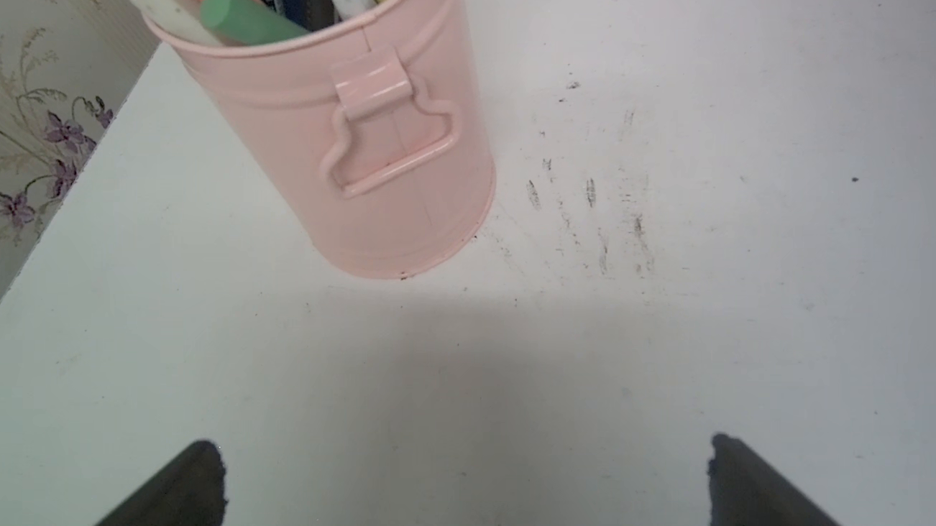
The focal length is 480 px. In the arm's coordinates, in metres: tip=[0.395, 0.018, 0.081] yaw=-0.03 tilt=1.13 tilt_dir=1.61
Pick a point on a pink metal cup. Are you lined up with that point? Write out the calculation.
Pink metal cup: at (376, 123)
Spot straight below the gripper: (507, 511)
Offset right in the image ≈ -0.026 m
Offset up in the image ≈ 0.081 m
Image right, in the arm's axes = (cos(yaw), sin(yaw)) = (cos(-0.03), sin(-0.03)) = (1.000, -0.030)
Image up, in the arm's axes = (-sin(yaw), cos(yaw)) = (0.030, 1.000)
Move = offset right × image right + offset up × image up = -0.026 × (1.000, -0.030) + 0.081 × (0.030, 1.000) = (-0.024, 0.082) m
New position = tip + move = (0.395, 0.018) + (-0.024, 0.082) = (0.371, 0.100) m
Distance to move = √((-0.024)² + 0.082²) = 0.085 m
Lined up (within 0.02 m)? 0.085 ≥ 0.02, so no
